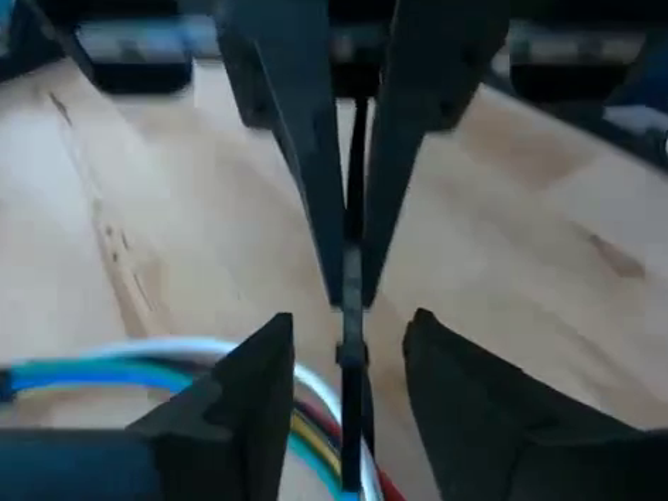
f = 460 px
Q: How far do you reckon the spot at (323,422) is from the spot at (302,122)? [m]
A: Around 0.101 m.
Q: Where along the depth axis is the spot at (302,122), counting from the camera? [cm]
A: 11.8 cm or so.
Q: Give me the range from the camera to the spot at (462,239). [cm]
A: The depth is 21.1 cm.
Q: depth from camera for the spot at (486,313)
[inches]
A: Roughly 7.3 in from the viewpoint.
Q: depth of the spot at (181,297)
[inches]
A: Close to 8.2 in.
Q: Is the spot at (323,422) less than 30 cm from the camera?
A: yes
